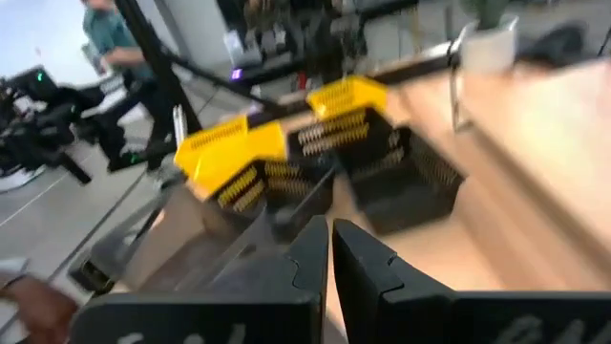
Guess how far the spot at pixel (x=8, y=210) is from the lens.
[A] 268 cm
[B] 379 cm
[A] 268 cm
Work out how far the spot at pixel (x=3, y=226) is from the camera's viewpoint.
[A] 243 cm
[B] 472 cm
[A] 243 cm
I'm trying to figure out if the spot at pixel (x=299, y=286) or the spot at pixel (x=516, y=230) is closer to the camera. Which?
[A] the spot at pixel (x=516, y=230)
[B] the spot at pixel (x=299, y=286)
[B] the spot at pixel (x=299, y=286)
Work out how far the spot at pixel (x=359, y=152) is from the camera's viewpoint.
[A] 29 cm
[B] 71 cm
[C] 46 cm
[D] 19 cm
[C] 46 cm
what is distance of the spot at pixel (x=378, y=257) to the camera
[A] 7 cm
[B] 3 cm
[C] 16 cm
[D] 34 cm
[A] 7 cm
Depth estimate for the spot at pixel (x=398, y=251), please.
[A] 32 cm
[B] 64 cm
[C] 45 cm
[A] 32 cm
